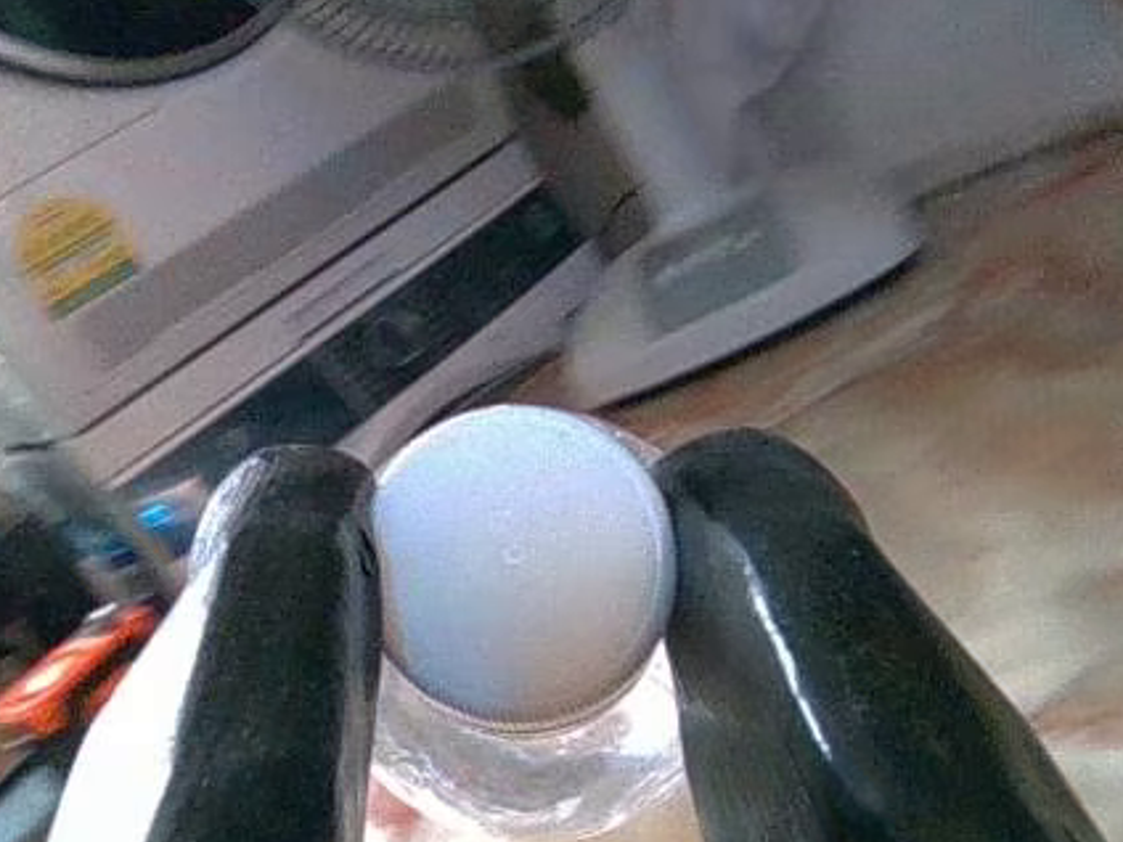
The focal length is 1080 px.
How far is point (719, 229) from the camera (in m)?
0.678
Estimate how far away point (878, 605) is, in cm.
7.1
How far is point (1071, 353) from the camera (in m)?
0.440
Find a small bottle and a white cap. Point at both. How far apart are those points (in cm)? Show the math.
Small bottle: at (525, 716), depth ≈ 8.9 cm
White cap: at (525, 544), depth ≈ 9.3 cm
Offset in the image plane ≈ 1.4 cm
Depth offset = 9.3 − 8.9 = 0.4 cm
Straight-line distance = √(offset in the image plane² + depth offset²) = √(1.4² + 0.4²) = 1.5 cm
